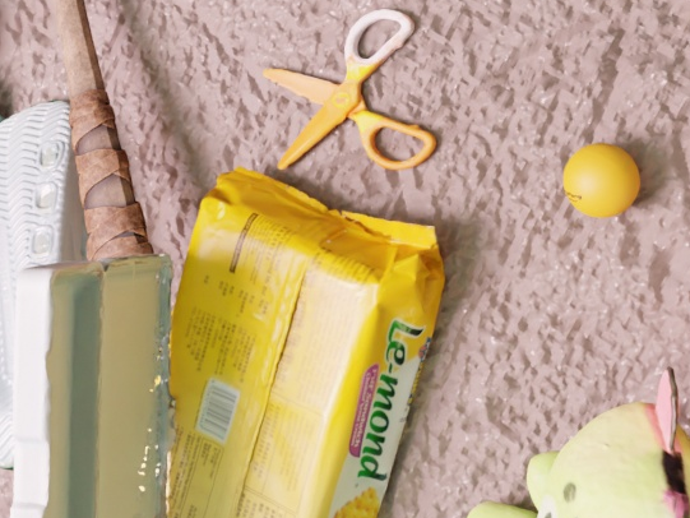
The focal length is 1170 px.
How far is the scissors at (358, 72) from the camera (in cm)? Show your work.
Edge pixels: (287, 149), (435, 149)
Physical span across the view ≈ 9.0 cm
Span in pixels = 435 - 287 = 148 px
Depth = focal length * physical span / span in pixels = 1170 * 9.0 / 148 = 71.1 cm
